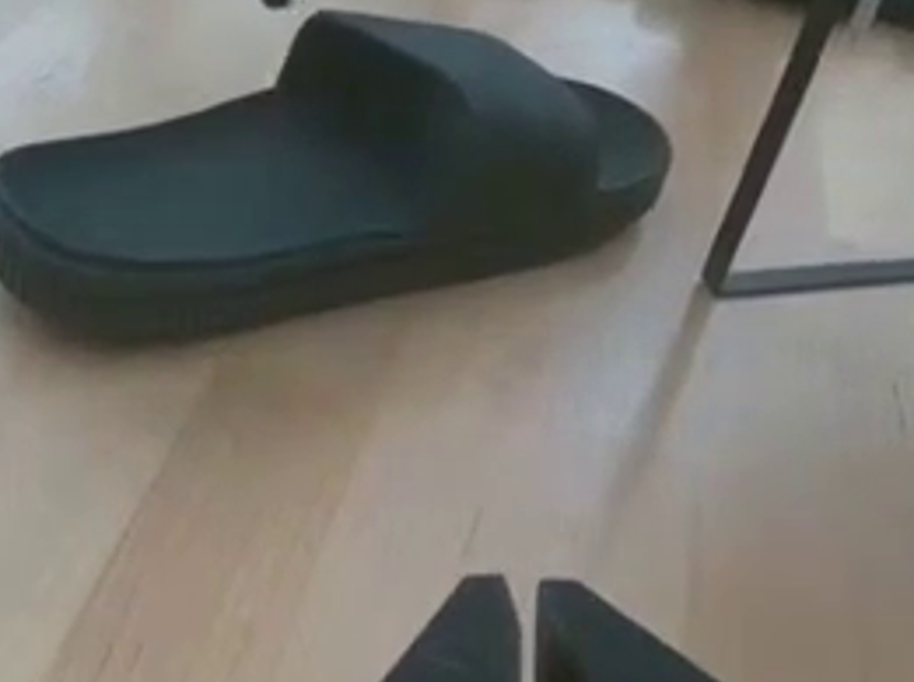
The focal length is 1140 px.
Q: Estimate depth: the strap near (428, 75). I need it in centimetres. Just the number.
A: 34.1
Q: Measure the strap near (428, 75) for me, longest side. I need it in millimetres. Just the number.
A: 95
